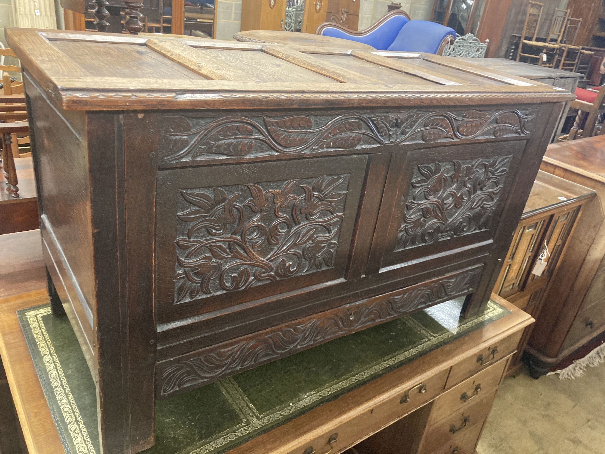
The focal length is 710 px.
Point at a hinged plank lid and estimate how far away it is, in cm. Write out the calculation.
Pixel: (251, 75)
Edges: (23, 62), (573, 96)
Apparent span = sqrt((573 - 23)^2 + (96 - 62)^2) = 551 px
Actual span: about 115.0 cm
Depth = focal length * actual span / apparent span = 710 * 115.0 / 551 = 148.2 cm
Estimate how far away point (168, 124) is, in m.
1.245
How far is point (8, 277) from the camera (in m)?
2.041
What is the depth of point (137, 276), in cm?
134.3
